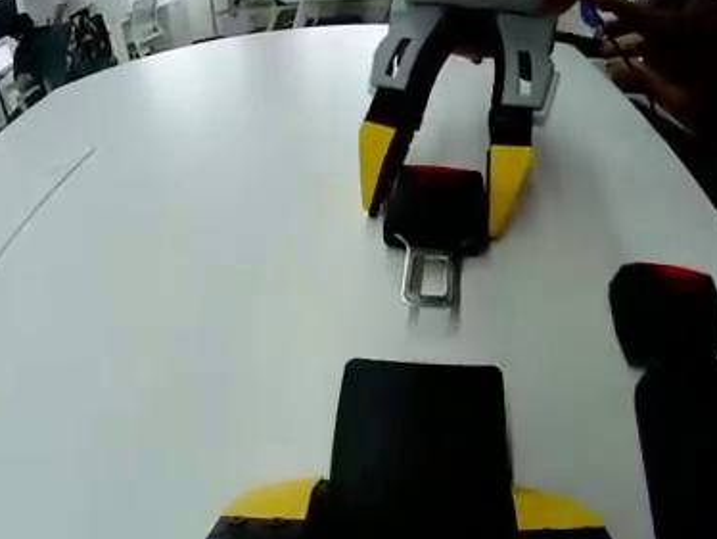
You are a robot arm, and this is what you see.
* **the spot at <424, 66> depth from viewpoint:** 20.8 cm.
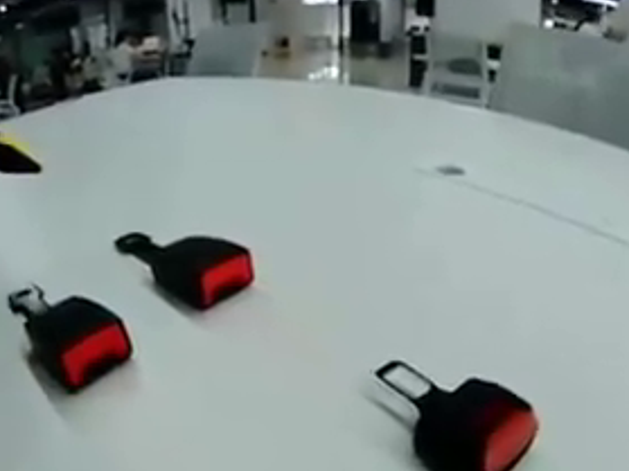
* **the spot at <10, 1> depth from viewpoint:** 482.0 cm.
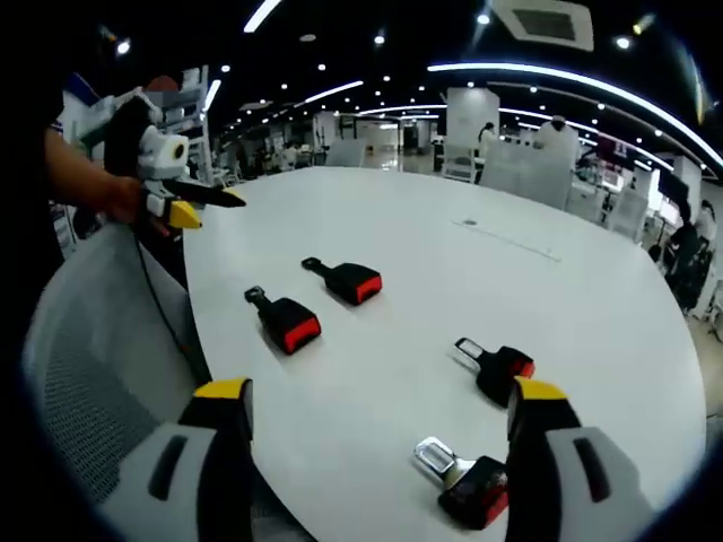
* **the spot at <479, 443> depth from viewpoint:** 14.5 cm.
